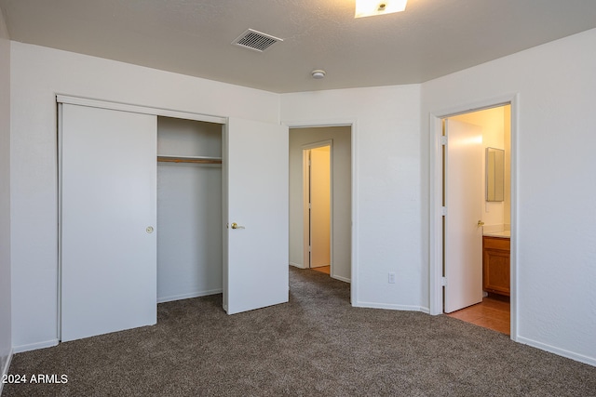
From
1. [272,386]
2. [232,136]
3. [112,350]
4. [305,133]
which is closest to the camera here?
[272,386]

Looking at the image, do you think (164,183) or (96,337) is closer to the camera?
(96,337)

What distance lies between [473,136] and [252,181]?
2484 millimetres

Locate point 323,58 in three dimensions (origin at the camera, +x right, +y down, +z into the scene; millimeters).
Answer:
(221, -1212, 2975)

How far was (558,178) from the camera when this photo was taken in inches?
104

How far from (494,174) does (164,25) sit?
4.01 meters

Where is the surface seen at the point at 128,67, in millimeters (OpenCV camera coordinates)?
(-1528, -1181, 3104)

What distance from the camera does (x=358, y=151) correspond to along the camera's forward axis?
12.6ft

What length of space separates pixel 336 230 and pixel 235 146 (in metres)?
2.22

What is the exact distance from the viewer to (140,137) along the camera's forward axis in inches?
124

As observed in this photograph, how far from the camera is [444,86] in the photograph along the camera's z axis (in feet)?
11.2

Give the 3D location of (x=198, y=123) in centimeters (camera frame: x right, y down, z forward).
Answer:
(-119, -90, 412)

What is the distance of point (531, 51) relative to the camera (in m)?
2.77

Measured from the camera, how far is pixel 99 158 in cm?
298

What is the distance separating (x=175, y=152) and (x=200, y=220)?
0.86m

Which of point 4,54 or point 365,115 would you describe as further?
point 365,115

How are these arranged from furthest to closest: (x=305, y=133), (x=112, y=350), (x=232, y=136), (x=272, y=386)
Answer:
(x=305, y=133) → (x=232, y=136) → (x=112, y=350) → (x=272, y=386)

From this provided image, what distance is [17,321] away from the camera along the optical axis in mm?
2648

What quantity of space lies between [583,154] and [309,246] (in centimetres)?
393

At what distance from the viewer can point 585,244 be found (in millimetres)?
2520

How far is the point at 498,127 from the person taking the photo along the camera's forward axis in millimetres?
4426

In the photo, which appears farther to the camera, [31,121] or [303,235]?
[303,235]

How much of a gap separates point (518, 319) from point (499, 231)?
5.75 ft
